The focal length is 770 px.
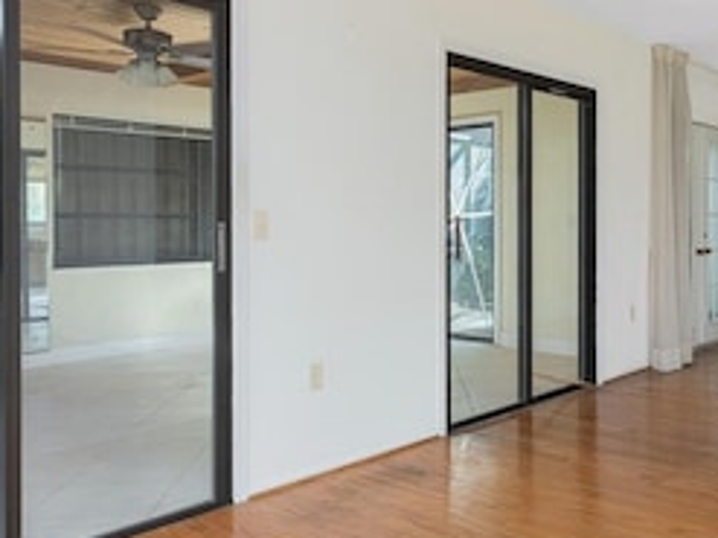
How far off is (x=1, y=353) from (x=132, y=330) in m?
1.15

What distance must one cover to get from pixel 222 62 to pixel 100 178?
67cm

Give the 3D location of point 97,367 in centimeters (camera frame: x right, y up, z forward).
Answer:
(-131, -49, 432)

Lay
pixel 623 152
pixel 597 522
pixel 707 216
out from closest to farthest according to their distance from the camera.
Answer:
pixel 597 522
pixel 623 152
pixel 707 216

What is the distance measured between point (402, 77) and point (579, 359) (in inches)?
103

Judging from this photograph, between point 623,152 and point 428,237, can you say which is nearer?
point 428,237

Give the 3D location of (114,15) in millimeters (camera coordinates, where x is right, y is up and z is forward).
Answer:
(-942, 1020, 3224)

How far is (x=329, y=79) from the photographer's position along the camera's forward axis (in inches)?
142

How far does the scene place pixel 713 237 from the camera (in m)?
6.93

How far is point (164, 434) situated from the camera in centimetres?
413

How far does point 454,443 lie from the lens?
417 cm

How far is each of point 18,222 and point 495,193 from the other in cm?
328

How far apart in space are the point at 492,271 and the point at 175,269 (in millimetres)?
2816

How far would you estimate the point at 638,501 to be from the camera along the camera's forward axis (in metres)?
3.17

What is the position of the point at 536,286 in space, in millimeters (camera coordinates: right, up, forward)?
(1331, -119, 5561)

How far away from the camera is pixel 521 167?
4.67 meters

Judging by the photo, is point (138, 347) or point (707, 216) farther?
point (707, 216)

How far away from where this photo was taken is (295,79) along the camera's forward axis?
3469 millimetres

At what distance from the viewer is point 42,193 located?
301 cm

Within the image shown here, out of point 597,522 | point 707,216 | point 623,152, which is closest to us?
point 597,522

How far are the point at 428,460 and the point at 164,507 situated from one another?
124 cm

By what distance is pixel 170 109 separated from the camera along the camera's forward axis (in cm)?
338

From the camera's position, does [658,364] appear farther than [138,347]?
Yes
